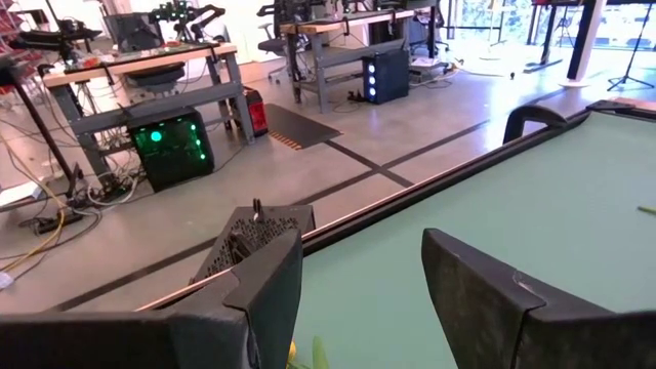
Please compute the straight-line distance between point (x=333, y=306) and point (x=392, y=302).
[a] 0.236 m [b] 0.118 m [c] 0.059 m [d] 0.472 m
c

Estimate the real-world distance between point (x=544, y=271) and point (x=529, y=287).
[a] 0.161 m [b] 0.342 m
b

How far into the scene is point (x=250, y=288), counting from the camera?
[a] 0.096 m [b] 0.067 m [c] 0.137 m [d] 0.046 m
b

Tell me the distance from the camera to point (x=529, y=287).
[a] 0.045 m [b] 0.066 m
b

